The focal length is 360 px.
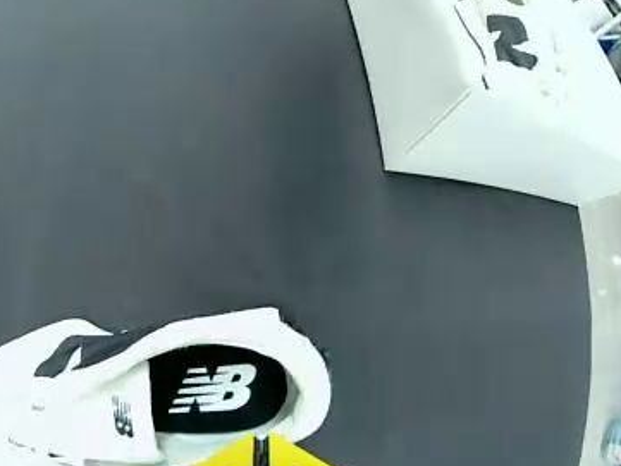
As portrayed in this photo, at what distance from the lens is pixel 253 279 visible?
0.272 metres

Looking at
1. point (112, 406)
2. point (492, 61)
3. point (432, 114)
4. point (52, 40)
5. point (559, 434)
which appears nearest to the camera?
point (112, 406)

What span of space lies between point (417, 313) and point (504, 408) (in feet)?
0.493

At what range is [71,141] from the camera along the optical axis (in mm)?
266

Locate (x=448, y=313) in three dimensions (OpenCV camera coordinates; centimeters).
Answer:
(12.6, 6.8, 30.7)

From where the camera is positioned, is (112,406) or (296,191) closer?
(112,406)

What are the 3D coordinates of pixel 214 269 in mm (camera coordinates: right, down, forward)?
(-73, 27, 267)

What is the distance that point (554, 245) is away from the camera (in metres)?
0.369

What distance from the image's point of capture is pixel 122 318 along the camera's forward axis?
0.789 feet

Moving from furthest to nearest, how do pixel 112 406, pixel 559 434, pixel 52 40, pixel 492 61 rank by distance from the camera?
pixel 492 61 > pixel 559 434 > pixel 52 40 > pixel 112 406

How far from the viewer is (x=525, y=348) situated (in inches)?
12.72

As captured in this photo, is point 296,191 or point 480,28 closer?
point 296,191

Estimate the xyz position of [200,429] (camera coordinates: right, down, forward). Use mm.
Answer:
(-69, 123, 197)

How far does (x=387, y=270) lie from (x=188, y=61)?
10.64 inches

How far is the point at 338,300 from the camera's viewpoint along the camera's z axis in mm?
284

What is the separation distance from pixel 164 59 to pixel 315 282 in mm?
259

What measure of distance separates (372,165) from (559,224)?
0.267 m

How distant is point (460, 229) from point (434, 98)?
14.3cm

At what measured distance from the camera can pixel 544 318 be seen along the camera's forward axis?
339 mm

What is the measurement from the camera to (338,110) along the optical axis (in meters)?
0.332

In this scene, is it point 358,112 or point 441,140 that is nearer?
point 441,140

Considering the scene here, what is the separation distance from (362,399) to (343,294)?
87 millimetres

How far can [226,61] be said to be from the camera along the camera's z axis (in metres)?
0.321
